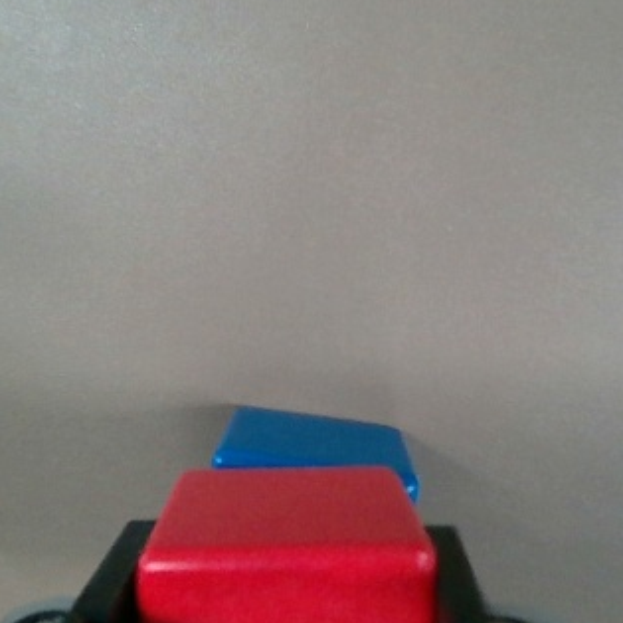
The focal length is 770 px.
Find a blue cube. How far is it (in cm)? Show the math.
Pixel: (317, 449)
Edges: (224, 433), (413, 466)
Span in pixels = sqrt((413 - 224)^2 + (466 - 433)^2) = 192 px
Actual span ≈ 5.0 cm
Distance from the camera = focal length * actual span / span in pixels = 770 * 5.0 / 192 = 20.1 cm
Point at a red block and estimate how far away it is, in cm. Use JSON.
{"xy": [287, 600], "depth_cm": 13.1}
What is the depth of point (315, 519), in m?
0.144
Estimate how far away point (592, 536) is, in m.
0.233
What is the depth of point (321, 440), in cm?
20.7
